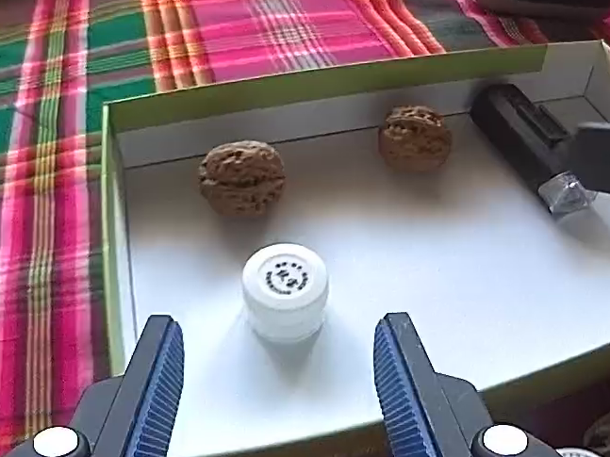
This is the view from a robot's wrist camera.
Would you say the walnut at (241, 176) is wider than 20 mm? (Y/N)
Y
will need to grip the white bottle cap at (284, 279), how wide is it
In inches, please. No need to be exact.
about 1 in
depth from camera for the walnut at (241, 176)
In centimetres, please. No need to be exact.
about 20 cm
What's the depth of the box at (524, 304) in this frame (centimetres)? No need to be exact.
about 19 cm
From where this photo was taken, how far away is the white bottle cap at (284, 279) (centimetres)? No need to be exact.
about 18 cm
